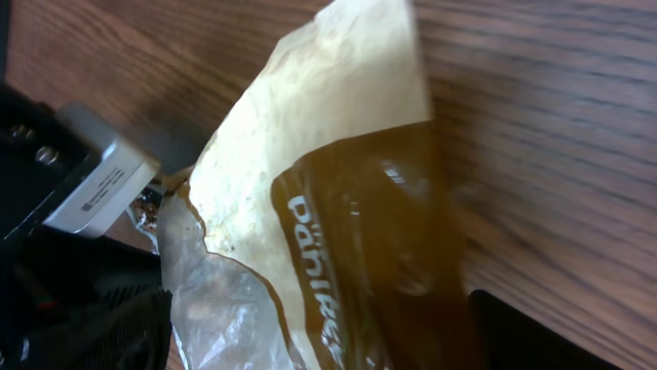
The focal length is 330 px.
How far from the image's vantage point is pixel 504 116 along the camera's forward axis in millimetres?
132

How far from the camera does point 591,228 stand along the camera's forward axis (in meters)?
0.125

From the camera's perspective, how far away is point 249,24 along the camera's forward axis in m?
0.179

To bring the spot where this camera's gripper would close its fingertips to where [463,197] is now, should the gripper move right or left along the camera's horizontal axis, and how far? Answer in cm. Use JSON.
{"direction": "right", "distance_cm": 6.0}

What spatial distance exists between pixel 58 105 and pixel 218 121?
171 millimetres

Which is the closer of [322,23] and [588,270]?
[588,270]

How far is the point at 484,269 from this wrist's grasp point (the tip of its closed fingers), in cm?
8.4

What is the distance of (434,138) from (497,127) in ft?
0.081

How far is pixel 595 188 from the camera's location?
0.123 metres

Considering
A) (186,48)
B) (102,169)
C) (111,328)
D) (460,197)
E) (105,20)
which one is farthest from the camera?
(105,20)

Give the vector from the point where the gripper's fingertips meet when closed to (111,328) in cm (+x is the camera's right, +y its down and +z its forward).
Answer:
(-4.5, -0.4, -2.5)

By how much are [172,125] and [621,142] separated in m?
0.226

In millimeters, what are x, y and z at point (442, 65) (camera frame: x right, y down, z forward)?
(50, -50, 140)

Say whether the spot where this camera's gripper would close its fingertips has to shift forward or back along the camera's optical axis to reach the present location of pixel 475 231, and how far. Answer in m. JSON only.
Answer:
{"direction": "forward", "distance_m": 0.048}

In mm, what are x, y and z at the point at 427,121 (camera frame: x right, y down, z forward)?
(44, -27, 145)

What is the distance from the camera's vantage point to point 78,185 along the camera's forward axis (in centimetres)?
11.7

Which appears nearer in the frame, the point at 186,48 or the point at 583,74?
the point at 583,74

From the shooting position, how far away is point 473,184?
5.54 inches

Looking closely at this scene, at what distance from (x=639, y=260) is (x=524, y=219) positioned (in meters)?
0.039

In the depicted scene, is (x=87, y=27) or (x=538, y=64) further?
(x=87, y=27)

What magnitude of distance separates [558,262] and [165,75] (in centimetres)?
23.2

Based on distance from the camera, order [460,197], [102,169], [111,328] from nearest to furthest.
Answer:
[111,328] → [102,169] → [460,197]

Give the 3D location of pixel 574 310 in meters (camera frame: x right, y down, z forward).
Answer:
(0.098, 0.050, 0.130)

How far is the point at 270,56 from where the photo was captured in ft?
0.576

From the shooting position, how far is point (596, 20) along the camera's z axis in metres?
0.117

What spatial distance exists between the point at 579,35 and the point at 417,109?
0.202 ft

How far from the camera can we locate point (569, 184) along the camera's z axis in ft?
0.413
